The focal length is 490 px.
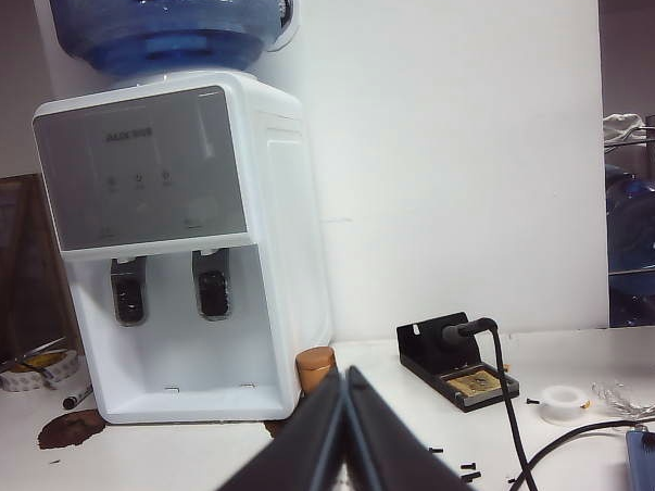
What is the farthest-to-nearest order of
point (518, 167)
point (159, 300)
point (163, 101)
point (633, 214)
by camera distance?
point (633, 214), point (518, 167), point (159, 300), point (163, 101)

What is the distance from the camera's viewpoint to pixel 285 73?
72.7cm

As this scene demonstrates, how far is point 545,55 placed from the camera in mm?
672

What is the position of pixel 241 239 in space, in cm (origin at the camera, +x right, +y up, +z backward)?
(-8.9, 0.6, -51.3)

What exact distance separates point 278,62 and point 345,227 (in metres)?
0.261

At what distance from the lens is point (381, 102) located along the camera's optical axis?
2.357 feet

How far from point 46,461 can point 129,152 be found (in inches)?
14.05

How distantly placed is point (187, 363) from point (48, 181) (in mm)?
267

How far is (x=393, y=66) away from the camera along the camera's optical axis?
2.317 feet

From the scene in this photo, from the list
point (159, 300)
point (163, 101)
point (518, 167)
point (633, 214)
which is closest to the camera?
point (163, 101)

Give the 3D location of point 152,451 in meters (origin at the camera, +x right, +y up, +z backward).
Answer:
(-0.192, -0.226, -0.546)

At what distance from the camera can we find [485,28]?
677 mm

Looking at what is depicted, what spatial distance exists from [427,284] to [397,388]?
0.197 metres

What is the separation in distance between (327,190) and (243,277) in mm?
228

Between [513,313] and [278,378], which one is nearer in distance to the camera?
[278,378]

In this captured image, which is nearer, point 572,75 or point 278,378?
point 278,378

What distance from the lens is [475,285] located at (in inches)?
29.29

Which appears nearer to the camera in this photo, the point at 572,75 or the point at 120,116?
the point at 120,116

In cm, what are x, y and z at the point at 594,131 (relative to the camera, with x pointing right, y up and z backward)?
(37.0, 15.7, -68.4)

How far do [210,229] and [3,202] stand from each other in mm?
1850

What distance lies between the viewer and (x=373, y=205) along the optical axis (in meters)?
0.746

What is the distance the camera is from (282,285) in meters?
0.563

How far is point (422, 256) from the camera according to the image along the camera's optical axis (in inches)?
29.50
